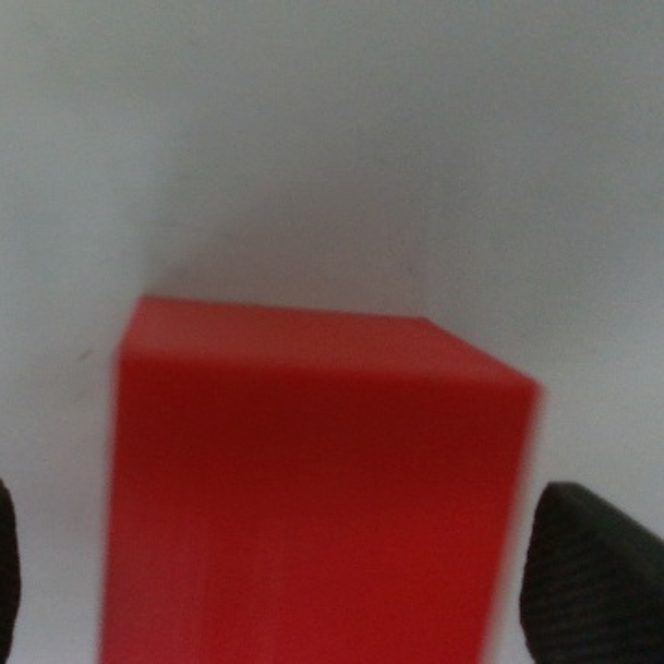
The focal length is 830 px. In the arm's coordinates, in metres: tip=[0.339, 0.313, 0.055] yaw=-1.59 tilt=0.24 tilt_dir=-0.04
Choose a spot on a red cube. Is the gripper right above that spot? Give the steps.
Red cube: at (321, 426)
Spot straight below the gripper: (267, 549)
Gap right in the picture ≈ 0.007 m
Gap up in the picture ≈ 0.018 m
Picture right, in the arm's axes = (cos(yaw), sin(yaw)) = (cos(-1.59), sin(-1.59)) = (-0.019, -1.000)
Picture up, in the arm's axes = (-sin(yaw), cos(yaw)) = (1.000, -0.019)
Move = gap right × picture right + gap up × picture up = 0.007 × (-0.019, -1.000) + 0.018 × (1.000, -0.019) = (0.018, -0.007) m
Target = tip + move = (0.339, 0.313) + (0.018, -0.007) = (0.357, 0.306) m
Length of the move = √(0.018² + (-0.007)²) = 0.019 m
Lined up (within 0.02 m)? 0.019 < 0.02, so yes
